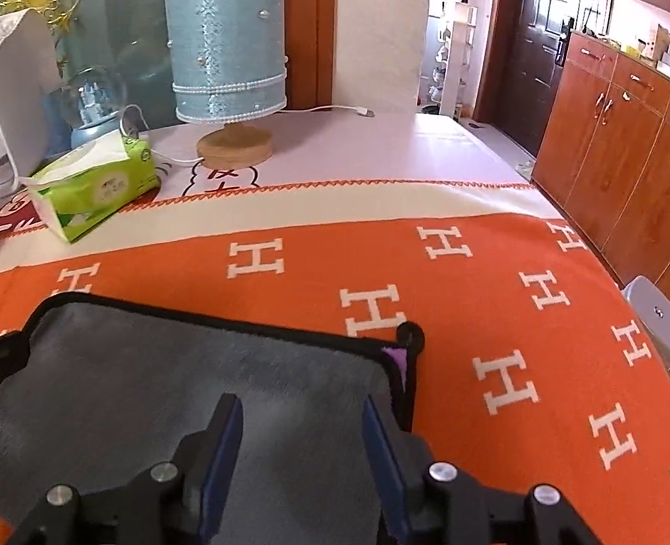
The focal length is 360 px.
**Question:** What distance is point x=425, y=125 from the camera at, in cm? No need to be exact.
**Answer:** 56 centimeters

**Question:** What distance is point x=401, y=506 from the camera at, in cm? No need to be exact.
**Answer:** 7 centimeters

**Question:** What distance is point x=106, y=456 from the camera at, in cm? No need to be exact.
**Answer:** 16 centimeters

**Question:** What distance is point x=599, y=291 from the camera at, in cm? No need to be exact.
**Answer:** 30 centimeters

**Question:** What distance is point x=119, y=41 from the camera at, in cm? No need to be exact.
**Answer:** 44 centimeters

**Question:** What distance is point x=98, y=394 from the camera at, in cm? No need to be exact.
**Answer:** 19 centimeters

